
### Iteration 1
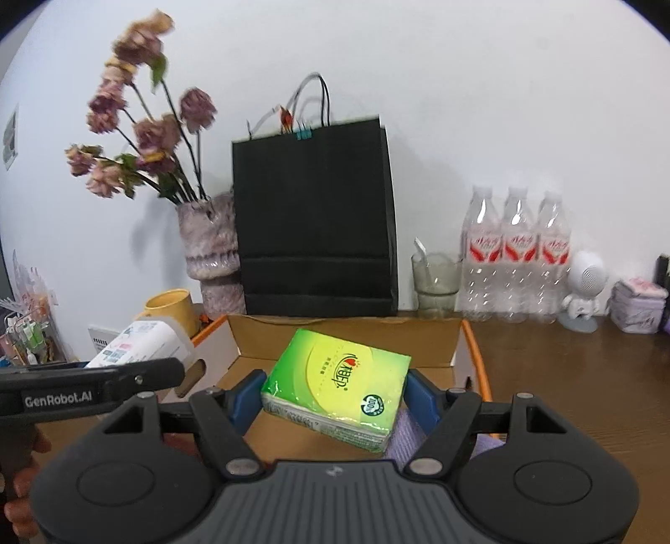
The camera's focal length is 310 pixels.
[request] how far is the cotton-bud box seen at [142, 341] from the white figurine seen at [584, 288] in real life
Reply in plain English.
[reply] distance from the white figurine seen at [584, 288] to the cotton-bud box seen at [142, 341] is roughly 58.4 cm
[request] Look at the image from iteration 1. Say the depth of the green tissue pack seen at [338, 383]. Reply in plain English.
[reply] The image puts the green tissue pack seen at [338, 383] at a depth of 13.1 cm.

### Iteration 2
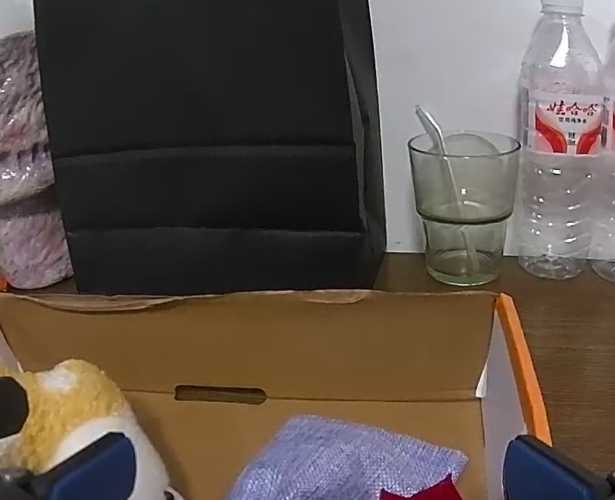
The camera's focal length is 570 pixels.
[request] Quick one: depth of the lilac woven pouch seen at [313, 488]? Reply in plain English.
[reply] The scene depth at the lilac woven pouch seen at [313, 488] is 21.1 cm.
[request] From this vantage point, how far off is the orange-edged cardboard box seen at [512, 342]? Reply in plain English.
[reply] Looking through the camera, the orange-edged cardboard box seen at [512, 342] is about 23.7 cm away.
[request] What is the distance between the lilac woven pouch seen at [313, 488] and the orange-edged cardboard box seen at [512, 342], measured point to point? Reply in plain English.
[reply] The segment joining the lilac woven pouch seen at [313, 488] and the orange-edged cardboard box seen at [512, 342] has a length of 10.7 cm.
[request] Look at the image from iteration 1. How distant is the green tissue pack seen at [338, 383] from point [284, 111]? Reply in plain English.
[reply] The direct distance between point [284, 111] and the green tissue pack seen at [338, 383] works out to 46.7 cm.
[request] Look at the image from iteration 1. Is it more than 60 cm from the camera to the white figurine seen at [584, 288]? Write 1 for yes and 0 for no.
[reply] 0
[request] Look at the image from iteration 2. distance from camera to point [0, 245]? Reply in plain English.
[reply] Point [0, 245] is at a depth of 50.1 cm.
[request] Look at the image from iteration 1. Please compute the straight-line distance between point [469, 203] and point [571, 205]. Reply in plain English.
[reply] In the real scene, point [469, 203] and point [571, 205] are separated by 19.6 cm, point to point.
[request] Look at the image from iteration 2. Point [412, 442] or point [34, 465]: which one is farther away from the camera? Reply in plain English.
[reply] Comparing point [412, 442] with point [34, 465], the object at greater depth is point [412, 442].
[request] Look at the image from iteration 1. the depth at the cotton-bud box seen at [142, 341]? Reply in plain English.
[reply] The camera's distance to the cotton-bud box seen at [142, 341] comes out to 17.4 cm.
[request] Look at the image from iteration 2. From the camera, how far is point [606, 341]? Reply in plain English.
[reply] Point [606, 341] lies at roughly 34.7 cm from the camera.
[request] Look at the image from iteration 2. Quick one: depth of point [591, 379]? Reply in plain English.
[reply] From the lens, point [591, 379] is about 31.2 cm away.
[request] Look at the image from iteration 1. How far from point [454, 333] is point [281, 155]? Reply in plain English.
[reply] The actual distance between point [281, 155] and point [454, 333] is close to 35.5 cm.
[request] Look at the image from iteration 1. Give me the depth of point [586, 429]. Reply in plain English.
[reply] The distance between the lens and point [586, 429] is 23.4 cm.
